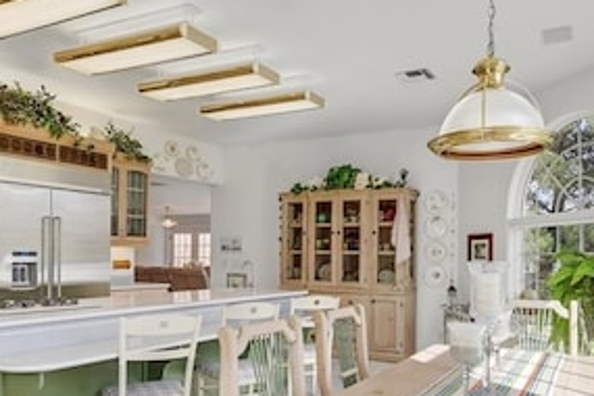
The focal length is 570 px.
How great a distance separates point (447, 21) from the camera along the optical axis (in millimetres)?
3806

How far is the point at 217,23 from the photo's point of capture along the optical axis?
3.90 metres

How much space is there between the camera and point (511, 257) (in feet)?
17.9

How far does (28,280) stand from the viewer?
4984mm

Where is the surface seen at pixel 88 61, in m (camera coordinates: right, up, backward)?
(-1.33, 0.85, -3.87)

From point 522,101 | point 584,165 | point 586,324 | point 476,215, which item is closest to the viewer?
point 522,101

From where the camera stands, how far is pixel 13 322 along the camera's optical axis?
9.18ft

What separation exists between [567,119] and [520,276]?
4.99 ft

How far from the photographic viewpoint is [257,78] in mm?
4148

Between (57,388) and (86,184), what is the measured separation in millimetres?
2770

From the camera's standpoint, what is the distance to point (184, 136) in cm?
721

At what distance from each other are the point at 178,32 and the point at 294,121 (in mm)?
3109

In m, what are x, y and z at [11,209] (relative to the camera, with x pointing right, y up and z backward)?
(-2.37, -0.12, -4.95)

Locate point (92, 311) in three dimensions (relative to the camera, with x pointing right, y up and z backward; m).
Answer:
(-1.13, -0.65, -3.22)

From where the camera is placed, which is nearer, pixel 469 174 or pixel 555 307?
pixel 555 307

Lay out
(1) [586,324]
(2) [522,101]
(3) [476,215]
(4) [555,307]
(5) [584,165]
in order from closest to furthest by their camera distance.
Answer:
(2) [522,101] < (4) [555,307] < (1) [586,324] < (5) [584,165] < (3) [476,215]

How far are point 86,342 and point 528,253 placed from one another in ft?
13.2

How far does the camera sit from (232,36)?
4107 millimetres

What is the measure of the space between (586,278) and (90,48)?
3.67m

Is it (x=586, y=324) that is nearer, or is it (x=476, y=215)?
(x=586, y=324)

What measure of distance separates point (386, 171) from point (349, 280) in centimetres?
134

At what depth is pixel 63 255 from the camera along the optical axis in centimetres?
522

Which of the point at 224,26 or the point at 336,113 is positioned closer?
the point at 224,26
